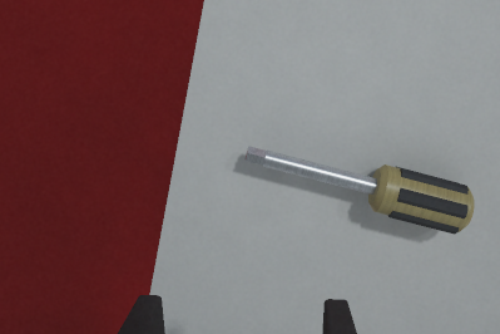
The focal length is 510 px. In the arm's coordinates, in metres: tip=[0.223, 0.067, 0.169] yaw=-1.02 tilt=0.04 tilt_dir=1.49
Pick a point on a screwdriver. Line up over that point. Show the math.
Screwdriver: pixel (387, 190)
Where the gripper would land: (283, 93)
Offset right in the picture ~ 0.056 m
Offset up in the picture ~ -0.041 m
Picture right, in the arm's axes = (cos(yaw), sin(yaw)) = (cos(-1.02), sin(-1.02)) = (0.523, -0.852)
Picture up, in the arm's axes = (-sin(yaw), cos(yaw)) = (0.852, 0.523)
Move = offset right * picture right + offset up * picture up = 0.056 * (0.523, -0.852) + (-0.041) * (0.852, 0.523) = (-0.006, -0.069) m
Goal = tip + move = (0.223, 0.067) + (-0.006, -0.069) = (0.217, -0.002) m
Distance to move = sqrt((-0.006)**2 + (-0.069)**2) = 0.069 m
Already lined up (within 0.02 m)? 0.069 >= 0.02, so no
